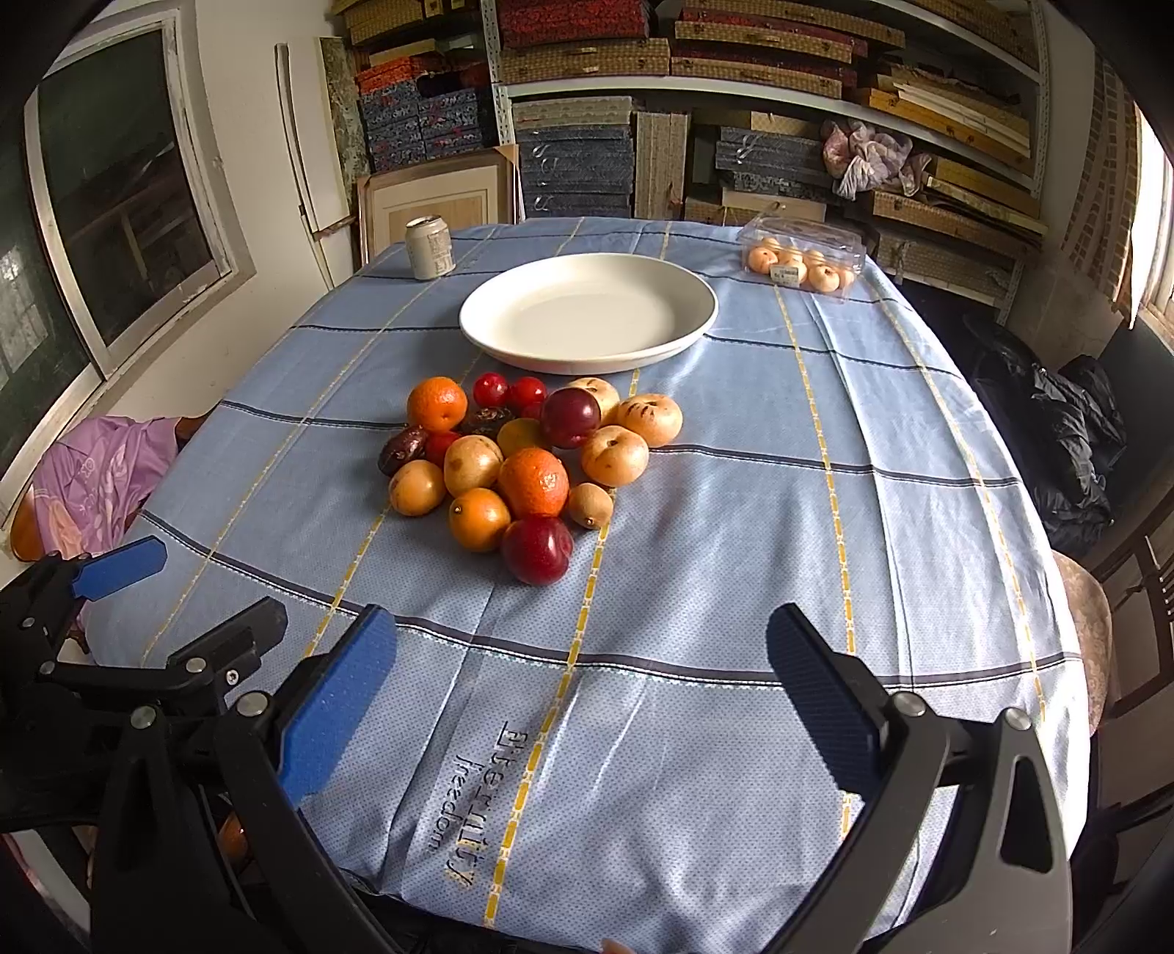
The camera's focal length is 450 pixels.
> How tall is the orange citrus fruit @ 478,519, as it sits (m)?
Roughly 0.034 metres
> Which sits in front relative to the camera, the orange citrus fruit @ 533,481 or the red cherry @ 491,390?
The orange citrus fruit
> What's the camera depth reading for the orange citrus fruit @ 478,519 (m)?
Roughly 0.255 metres
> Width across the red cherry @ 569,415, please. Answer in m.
Roughly 0.039 metres
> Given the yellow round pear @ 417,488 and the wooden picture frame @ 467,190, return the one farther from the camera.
The wooden picture frame
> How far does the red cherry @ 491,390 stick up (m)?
Roughly 0.029 metres
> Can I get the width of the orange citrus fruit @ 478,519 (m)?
Roughly 0.035 metres
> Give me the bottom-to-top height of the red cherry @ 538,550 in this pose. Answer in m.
Roughly 0.031 metres
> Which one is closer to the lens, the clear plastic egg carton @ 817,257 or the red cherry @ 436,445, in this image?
The red cherry
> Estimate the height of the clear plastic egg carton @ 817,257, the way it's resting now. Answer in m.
Roughly 0.071 metres
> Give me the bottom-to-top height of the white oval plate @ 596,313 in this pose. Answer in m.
Roughly 0.037 metres
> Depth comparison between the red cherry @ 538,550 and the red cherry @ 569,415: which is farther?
The red cherry @ 569,415
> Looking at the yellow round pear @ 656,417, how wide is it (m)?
Roughly 0.043 metres
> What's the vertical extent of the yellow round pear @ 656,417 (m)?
Roughly 0.032 metres
